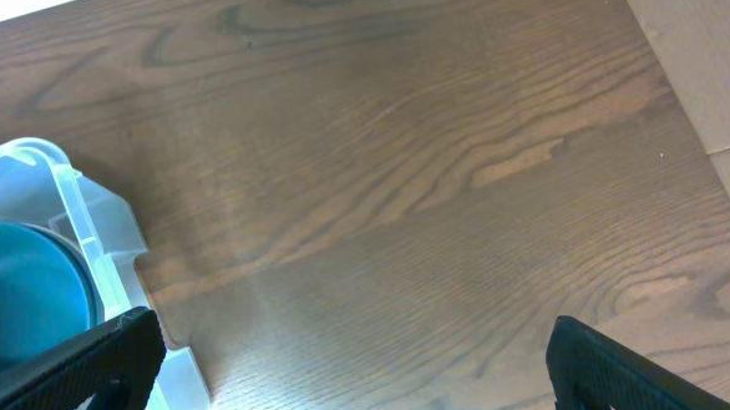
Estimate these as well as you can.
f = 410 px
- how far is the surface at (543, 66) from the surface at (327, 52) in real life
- ~25.1 centimetres.
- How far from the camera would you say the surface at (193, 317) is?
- ~39.8 centimetres.
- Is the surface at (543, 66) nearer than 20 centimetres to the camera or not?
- No.
